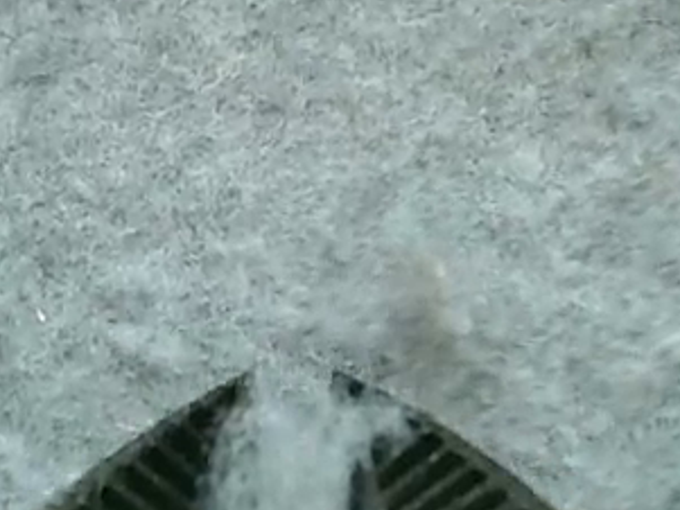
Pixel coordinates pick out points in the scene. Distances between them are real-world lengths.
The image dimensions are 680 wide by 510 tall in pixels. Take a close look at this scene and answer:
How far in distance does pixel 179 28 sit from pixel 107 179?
1.29 inches

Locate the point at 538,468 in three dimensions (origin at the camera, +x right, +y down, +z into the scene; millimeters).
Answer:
(30, 33, 158)

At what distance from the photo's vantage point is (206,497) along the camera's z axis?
113 millimetres

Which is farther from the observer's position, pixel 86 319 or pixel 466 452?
pixel 86 319

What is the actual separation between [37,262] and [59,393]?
2.4 centimetres

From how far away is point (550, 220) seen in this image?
171 millimetres

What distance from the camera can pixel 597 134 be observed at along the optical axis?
17.6cm

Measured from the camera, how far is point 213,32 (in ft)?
0.622

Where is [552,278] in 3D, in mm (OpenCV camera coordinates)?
(35, 4, 168)

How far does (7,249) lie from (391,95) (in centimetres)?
7.3

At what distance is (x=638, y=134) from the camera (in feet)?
0.573

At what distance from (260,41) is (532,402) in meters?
0.082

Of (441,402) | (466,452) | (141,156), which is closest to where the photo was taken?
(466,452)

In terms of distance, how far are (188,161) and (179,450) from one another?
0.244 feet

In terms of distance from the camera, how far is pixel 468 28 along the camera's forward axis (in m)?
0.185

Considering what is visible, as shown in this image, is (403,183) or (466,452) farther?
(403,183)

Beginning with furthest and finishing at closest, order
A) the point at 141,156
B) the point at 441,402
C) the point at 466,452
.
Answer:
the point at 141,156, the point at 441,402, the point at 466,452

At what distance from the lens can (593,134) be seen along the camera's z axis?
0.576 feet

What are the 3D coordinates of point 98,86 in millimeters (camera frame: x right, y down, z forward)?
(-45, -31, 188)

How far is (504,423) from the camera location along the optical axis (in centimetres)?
16.0

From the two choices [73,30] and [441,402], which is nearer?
[441,402]

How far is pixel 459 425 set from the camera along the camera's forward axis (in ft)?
0.527
